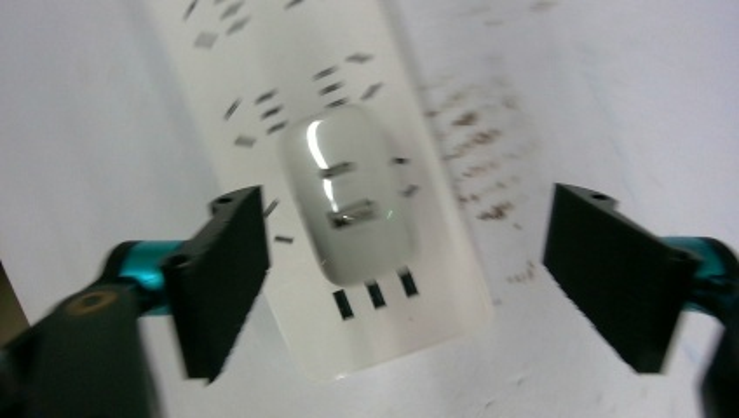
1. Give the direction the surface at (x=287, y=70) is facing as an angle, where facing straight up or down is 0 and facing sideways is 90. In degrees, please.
about 0°
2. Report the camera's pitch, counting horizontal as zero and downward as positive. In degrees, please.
about 84°
